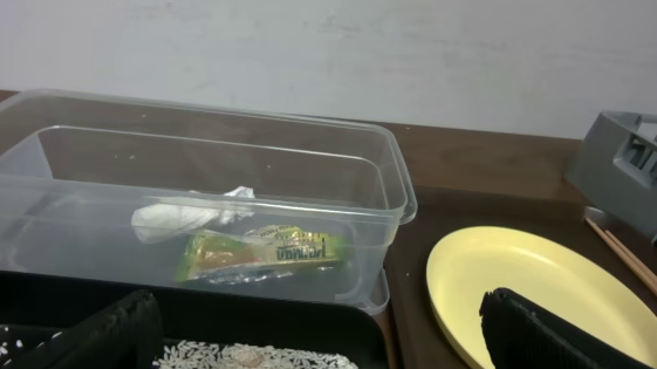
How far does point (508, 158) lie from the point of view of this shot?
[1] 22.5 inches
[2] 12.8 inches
1

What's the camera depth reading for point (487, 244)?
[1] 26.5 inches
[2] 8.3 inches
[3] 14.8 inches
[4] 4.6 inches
3

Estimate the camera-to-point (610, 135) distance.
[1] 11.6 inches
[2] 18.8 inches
2

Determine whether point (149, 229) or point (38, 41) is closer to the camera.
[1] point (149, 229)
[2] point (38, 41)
1

